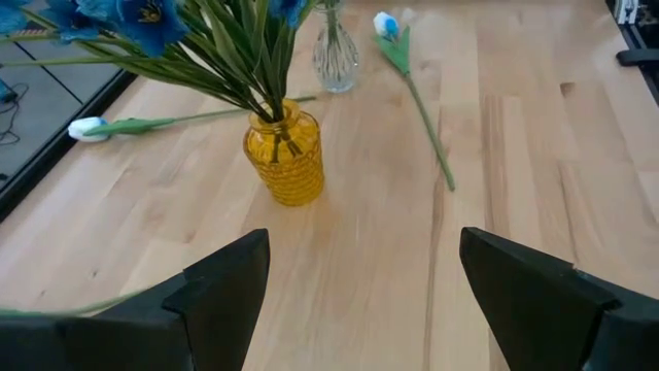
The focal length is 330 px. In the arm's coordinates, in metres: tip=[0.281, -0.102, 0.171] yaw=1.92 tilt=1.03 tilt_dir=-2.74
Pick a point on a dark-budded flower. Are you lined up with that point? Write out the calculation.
Dark-budded flower: at (19, 22)
Where the gripper would land if it went straight down: (365, 364)
Offset right in the picture ≈ -0.150 m
Offset up in the picture ≈ 0.100 m
Picture right, in the arm's axes = (cos(yaw), sin(yaw)) = (cos(1.92), sin(1.92)) = (-0.342, 0.940)
Picture up, in the arm's axes = (-sin(yaw), cos(yaw)) = (-0.940, -0.342)
Move = offset right × picture right + offset up × picture up = -0.150 × (-0.342, 0.940) + 0.100 × (-0.940, -0.342) = (-0.043, -0.175) m
Goal = tip + move = (0.281, -0.102) + (-0.043, -0.175) = (0.238, -0.277) m
Distance to move = √((-0.043)² + (-0.175)²) = 0.180 m
Lined up (within 0.02 m)? 0.180 ≥ 0.02, so no
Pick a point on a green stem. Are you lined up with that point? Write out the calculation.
Green stem: at (438, 145)
Where the gripper would land if it went straight down: (365, 364)
Offset right in the picture ≈ 0.095 m
Offset up in the picture ≈ 0.221 m
Picture right, in the arm's axes = (cos(yaw), sin(yaw)) = (cos(1.92), sin(1.92)) = (-0.342, 0.940)
Picture up, in the arm's axes = (-sin(yaw), cos(yaw)) = (-0.940, -0.342)
Move = offset right × picture right + offset up × picture up = 0.095 × (-0.342, 0.940) + 0.221 × (-0.940, -0.342) = (-0.240, 0.014) m
Goal = tip + move = (0.281, -0.102) + (-0.240, 0.014) = (0.041, -0.088) m
Distance to move = √((-0.240)² + 0.014²) = 0.240 m
Lined up (within 0.02 m)? 0.240 ≥ 0.02, so no
